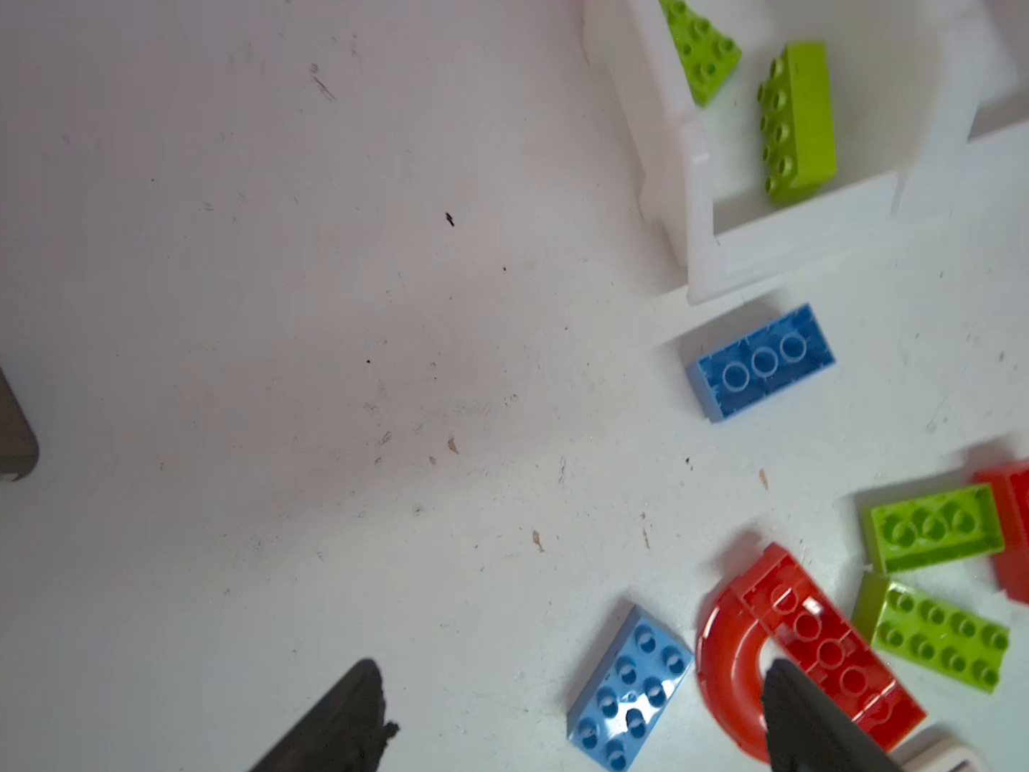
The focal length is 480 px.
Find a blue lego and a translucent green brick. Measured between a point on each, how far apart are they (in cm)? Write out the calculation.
Blue lego: at (773, 357), depth ≈ 24.0 cm
Translucent green brick: at (796, 106), depth ≈ 23.5 cm
Difference across the image ≈ 11.5 cm
Depth difference = 24.0 − 23.5 = 0.5 cm
Straight-line distance = √(difference across the image² + depth difference²) = √(11.5² + 0.5²) = 11.5 cm
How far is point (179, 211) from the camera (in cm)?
25.9
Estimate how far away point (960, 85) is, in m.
0.20
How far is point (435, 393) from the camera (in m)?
0.26
